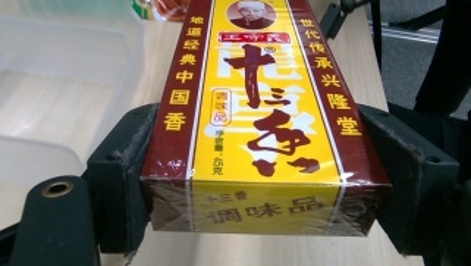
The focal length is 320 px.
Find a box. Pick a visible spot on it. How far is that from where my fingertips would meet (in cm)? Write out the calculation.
Where the fingertips would meet: at (254, 127), depth ≈ 11.4 cm
Box: at (263, 165), depth ≈ 7.6 cm
Forward = object depth − fingertip depth = 7.6 − 11.4 = -3.8 cm
Right of the fingertips ≈ -0.1 cm
Down from the fingertips ≈ 0.7 cm
Distance = √(forward² + right² + down²) = √((-3.8)² + (-0.1)² + 0.7²) = 3.9 cm
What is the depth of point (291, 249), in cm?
20.8
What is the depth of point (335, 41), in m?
0.338
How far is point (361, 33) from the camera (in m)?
0.350
